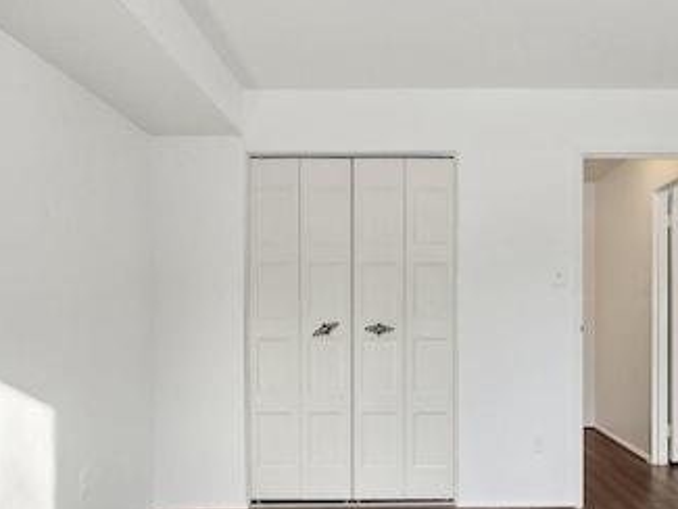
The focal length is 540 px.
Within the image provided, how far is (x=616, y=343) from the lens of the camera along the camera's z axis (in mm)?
4602

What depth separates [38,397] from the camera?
2.36m

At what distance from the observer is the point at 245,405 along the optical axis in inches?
130

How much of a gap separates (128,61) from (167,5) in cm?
29

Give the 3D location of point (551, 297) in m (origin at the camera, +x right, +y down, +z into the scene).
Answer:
(1.32, 0.27, 3.14)

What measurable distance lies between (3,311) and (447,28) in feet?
7.35

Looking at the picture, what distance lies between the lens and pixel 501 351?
3.14 meters

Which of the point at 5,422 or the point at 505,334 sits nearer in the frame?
the point at 5,422

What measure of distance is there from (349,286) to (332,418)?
0.83 metres

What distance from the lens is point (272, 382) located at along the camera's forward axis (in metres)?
3.35

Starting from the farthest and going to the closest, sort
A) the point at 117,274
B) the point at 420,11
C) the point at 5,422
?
1. the point at 117,274
2. the point at 420,11
3. the point at 5,422

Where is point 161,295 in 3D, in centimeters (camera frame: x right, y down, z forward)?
(-104, 28, 343)

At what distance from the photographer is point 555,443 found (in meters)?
3.01

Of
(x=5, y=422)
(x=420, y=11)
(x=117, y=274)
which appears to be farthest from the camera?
(x=117, y=274)

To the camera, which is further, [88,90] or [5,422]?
[88,90]

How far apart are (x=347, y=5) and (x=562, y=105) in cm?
151

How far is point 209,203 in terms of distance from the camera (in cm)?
346

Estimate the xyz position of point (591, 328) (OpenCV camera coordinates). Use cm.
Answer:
(260, 77, 514)

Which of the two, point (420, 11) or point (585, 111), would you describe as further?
point (585, 111)

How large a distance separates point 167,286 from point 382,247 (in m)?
1.32

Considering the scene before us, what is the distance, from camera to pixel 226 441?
327cm

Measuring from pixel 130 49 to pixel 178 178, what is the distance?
45.4 inches

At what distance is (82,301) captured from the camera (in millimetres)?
2732
